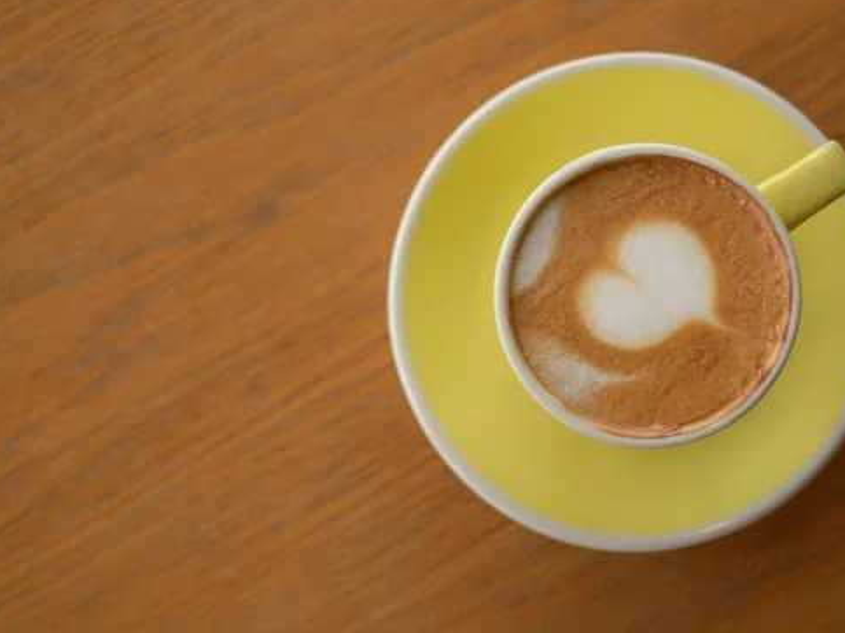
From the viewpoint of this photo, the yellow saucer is 49.9 cm away.
